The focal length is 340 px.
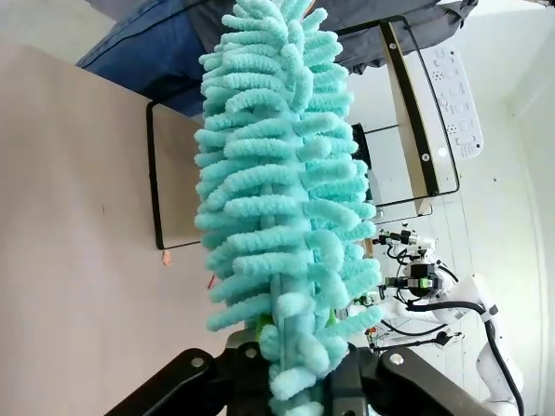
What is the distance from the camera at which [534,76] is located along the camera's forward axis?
258.9 cm

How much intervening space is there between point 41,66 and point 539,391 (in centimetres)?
433.7

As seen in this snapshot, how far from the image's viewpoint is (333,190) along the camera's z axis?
11.5 centimetres

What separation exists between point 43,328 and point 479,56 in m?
3.478

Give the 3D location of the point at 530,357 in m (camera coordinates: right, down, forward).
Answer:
(2.707, 1.564, 2.605)

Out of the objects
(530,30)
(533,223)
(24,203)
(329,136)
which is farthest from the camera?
(533,223)

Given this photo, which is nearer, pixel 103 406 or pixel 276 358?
pixel 276 358

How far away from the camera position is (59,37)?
46.51 inches

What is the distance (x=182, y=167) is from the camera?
20.88 inches

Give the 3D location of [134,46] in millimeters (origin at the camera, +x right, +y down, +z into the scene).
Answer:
(-274, -314, 557)

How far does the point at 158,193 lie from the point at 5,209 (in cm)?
23.6

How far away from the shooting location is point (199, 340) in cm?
46.4

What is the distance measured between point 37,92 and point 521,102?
417.2 centimetres

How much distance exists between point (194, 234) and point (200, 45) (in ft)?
1.124

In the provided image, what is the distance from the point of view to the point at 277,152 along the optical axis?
0.109 metres

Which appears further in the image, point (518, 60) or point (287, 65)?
point (518, 60)

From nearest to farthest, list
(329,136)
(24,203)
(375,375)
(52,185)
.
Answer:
(375,375) < (329,136) < (24,203) < (52,185)

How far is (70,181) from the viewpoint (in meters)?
0.323

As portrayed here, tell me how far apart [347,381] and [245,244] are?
0.172 feet

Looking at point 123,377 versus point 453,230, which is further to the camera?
point 453,230

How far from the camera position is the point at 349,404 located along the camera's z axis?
0.080 metres

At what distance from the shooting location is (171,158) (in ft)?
1.662

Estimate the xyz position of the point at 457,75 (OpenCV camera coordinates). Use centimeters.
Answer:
(21.0, -15.9, 33.7)
